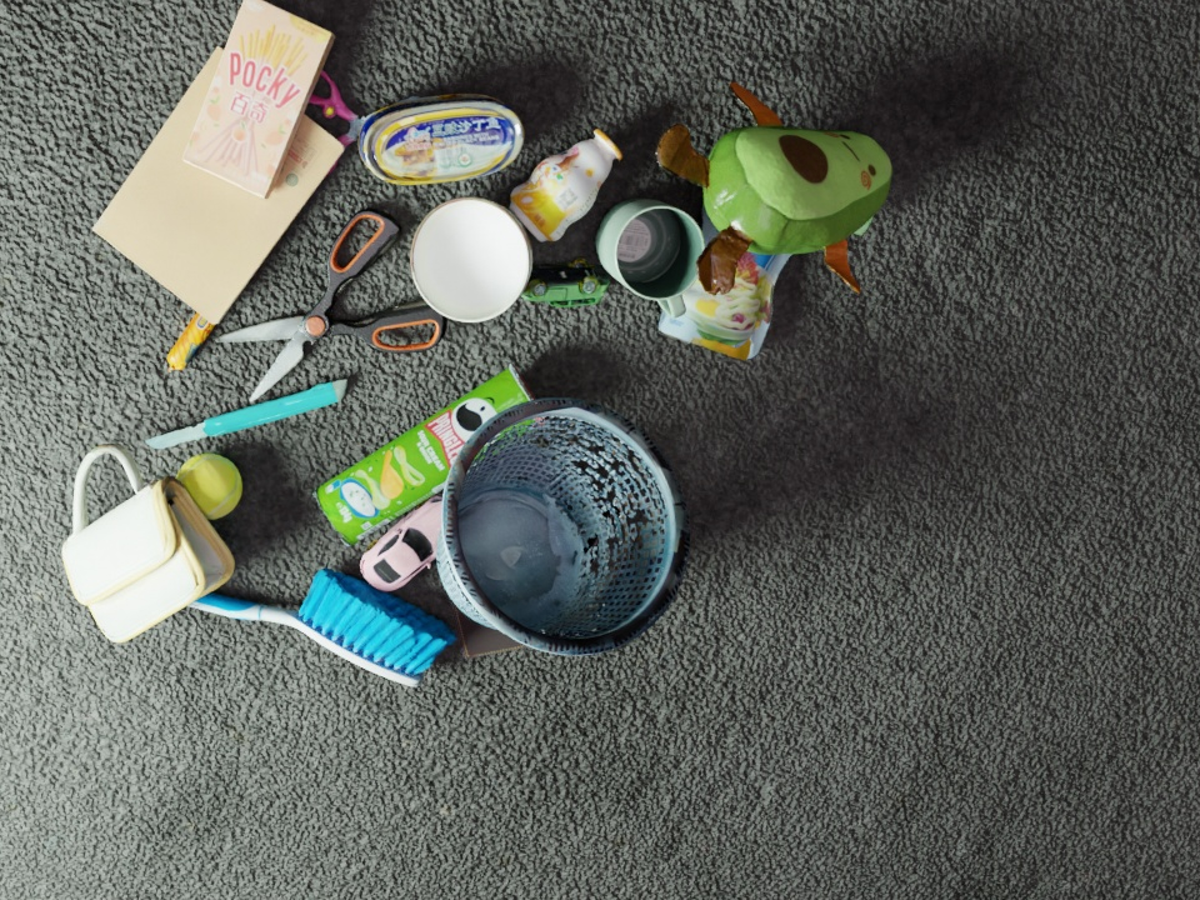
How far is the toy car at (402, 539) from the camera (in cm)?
117.7
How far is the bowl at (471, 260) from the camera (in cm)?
107.0
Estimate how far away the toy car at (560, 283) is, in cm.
109.8
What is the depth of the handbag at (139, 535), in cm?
111.8
